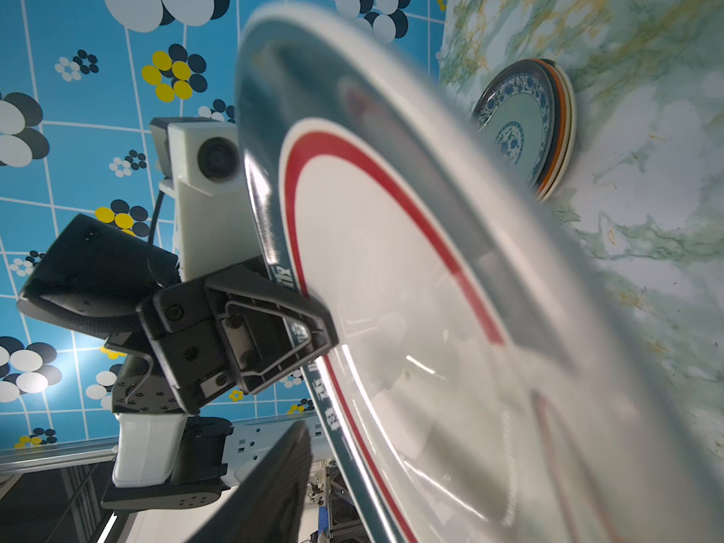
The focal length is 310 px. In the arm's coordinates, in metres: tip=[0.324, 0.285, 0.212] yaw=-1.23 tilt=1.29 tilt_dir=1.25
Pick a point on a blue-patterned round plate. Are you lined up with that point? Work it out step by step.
Blue-patterned round plate: pixel (514, 108)
Spot straight below the gripper: (404, 438)
Gap right in the image ≈ -0.131 m (as if seen from straight overhead; perspective puts the point's pixel right of the landing spot)
Gap up in the image ≈ 0.231 m
Image right, in the arm's axes = (cos(yaw), sin(yaw)) = (cos(-1.23), sin(-1.23)) = (0.334, -0.942)
Image up, in the arm's axes = (-sin(yaw), cos(yaw)) = (0.942, 0.334)
Move = gap right × image right + gap up × image up = -0.131 × (0.334, -0.942) + 0.231 × (0.942, 0.334) = (0.174, 0.201) m
New position = tip + move = (0.324, 0.285) + (0.174, 0.201) = (0.498, 0.486) m
Length of the move = √(0.174² + 0.201²) = 0.266 m
Lined up (within 0.02 m)? 0.266 ≥ 0.02, so no
